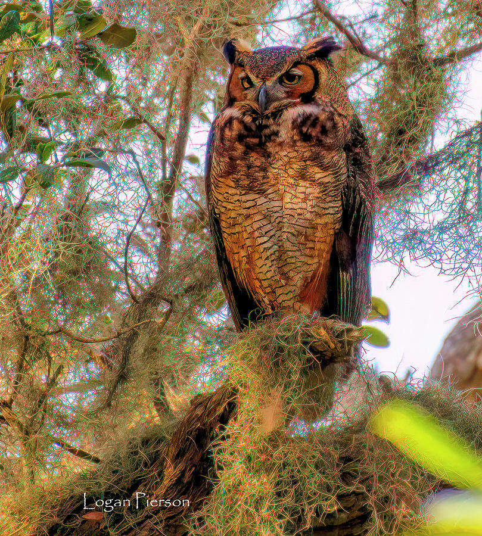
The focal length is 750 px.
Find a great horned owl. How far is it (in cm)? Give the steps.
Pixel: (289, 187)
Edges: (279, 47), (301, 311)
Size in pixels = sqrt((301 - 279)^2 + (311 - 47)^2) = 265 px
Real size: about 37.0 cm
Distance = focal length * real size / size in pixels = 750 * 37.0 / 265 = 104.7 cm
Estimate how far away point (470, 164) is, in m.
1.103
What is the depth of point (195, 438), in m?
1.025
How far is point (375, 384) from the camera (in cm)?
93.6
